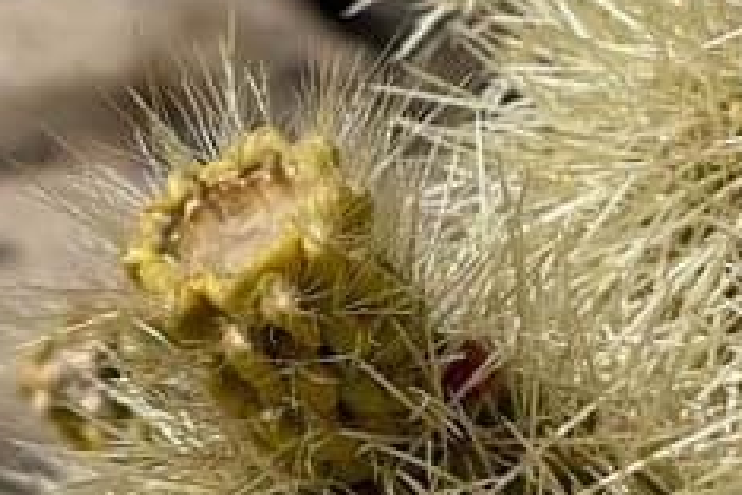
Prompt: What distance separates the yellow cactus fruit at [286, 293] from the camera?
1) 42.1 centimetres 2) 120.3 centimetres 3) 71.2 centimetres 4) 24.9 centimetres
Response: 1

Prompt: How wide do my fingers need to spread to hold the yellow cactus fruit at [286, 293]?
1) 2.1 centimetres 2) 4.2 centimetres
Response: 1

